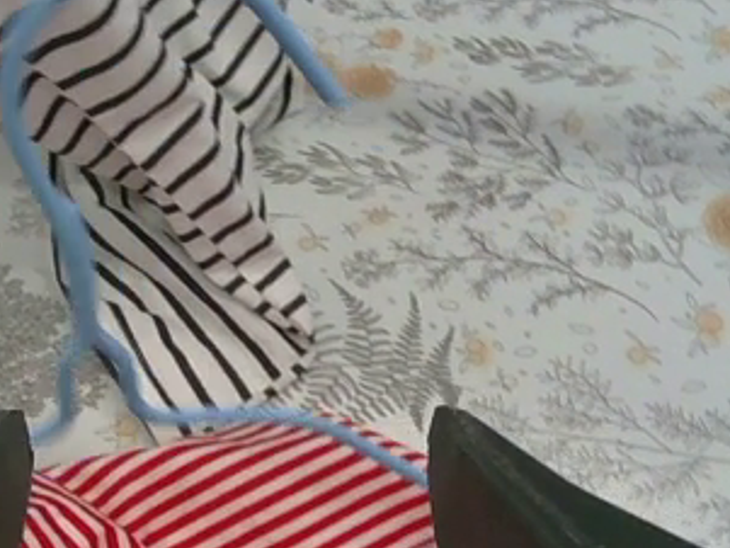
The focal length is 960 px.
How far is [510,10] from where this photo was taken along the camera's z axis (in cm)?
62.3

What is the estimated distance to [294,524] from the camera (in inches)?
15.47

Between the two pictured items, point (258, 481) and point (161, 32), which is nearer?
point (258, 481)

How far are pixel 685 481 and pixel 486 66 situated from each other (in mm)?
272

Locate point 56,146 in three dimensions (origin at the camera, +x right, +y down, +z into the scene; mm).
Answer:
(-145, -60, 438)

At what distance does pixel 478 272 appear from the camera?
515 millimetres

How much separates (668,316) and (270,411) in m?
0.207

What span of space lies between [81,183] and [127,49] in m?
0.143

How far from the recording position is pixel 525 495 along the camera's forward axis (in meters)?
0.107

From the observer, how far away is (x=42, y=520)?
37.1cm

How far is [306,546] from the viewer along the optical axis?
0.391 meters

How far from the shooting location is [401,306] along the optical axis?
19.77 inches

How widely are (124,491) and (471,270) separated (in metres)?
0.220

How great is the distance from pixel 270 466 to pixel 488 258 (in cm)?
18.3

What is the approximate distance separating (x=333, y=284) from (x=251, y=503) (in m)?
0.150

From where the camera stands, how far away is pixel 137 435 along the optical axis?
45.8 centimetres

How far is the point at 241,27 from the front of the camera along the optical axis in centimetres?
52.4

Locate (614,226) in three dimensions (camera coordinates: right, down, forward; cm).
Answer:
(13.2, -2.5, 53.3)

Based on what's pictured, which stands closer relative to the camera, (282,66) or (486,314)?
(486,314)

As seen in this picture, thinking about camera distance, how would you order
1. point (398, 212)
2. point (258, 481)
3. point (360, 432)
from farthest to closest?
point (398, 212)
point (360, 432)
point (258, 481)

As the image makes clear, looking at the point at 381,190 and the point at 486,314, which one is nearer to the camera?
the point at 486,314

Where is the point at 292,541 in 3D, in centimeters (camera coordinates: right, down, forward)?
(-3.0, 11.1, 39.1)

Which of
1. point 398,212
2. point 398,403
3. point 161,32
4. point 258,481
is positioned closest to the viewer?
point 258,481
